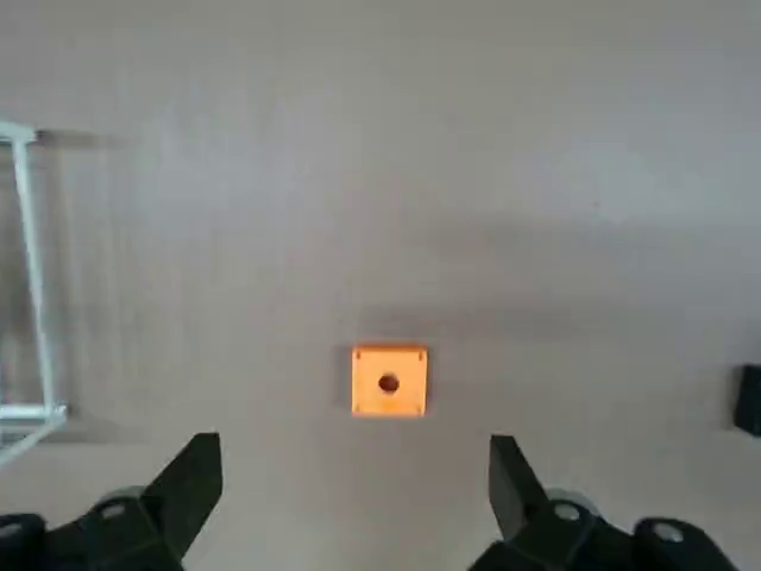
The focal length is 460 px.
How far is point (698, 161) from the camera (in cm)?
48.1
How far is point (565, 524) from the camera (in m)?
0.092
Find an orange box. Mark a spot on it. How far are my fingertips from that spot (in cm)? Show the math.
Where the fingertips would meet: pixel (358, 441), depth ~ 15.6 cm
Orange box: pixel (389, 374), depth ~ 48.5 cm
Ahead = object depth - fingertip depth = 48.5 - 15.6 = 32.9 cm
Right of the fingertips ~ 1.5 cm
Down from the fingertips ~ 3.5 cm
Distance = sqrt(ahead**2 + right**2 + down**2) = sqrt(32.9**2 + 1.5**2 + 3.5**2) = 33.1 cm
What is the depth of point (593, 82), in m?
0.466
